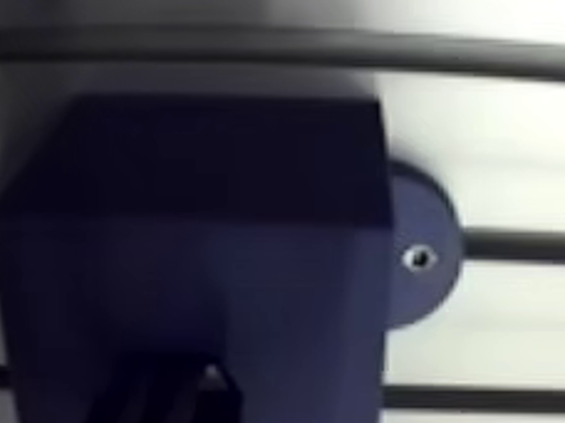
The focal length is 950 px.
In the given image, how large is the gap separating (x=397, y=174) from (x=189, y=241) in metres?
0.07

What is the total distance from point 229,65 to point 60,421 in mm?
93

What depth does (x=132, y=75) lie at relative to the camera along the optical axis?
0.23 m

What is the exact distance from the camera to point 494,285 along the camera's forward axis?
246mm

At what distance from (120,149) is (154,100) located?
0.099 feet

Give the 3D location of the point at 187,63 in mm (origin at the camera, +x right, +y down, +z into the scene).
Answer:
(-23, -36, 226)

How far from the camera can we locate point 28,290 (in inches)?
6.82

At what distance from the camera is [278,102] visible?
224 millimetres

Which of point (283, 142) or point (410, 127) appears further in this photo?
point (410, 127)

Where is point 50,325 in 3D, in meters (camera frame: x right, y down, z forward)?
(-0.044, 0.021, 0.176)

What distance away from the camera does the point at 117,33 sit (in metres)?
0.23

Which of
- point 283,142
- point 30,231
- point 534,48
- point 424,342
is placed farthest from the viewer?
point 424,342

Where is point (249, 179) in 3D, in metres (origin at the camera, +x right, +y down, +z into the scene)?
(-0.006, -0.006, 0.185)

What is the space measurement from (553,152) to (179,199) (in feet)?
0.33

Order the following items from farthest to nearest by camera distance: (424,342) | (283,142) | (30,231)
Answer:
1. (424,342)
2. (283,142)
3. (30,231)

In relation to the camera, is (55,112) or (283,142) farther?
(55,112)

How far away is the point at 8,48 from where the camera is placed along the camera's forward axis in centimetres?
23.3

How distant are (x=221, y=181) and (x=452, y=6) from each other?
7.3cm

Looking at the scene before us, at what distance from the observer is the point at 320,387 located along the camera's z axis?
177mm

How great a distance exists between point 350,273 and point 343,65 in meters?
0.07

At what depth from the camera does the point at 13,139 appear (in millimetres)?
237

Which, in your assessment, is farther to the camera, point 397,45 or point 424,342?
point 424,342

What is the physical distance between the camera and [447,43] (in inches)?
8.89
